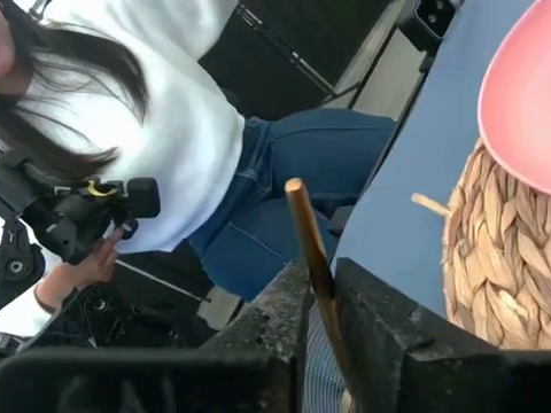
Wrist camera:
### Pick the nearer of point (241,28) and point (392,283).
I'd say point (392,283).

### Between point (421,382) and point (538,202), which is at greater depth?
That's point (538,202).

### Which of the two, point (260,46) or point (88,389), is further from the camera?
Farther: point (260,46)

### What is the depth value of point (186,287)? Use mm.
Close to 2046 mm.

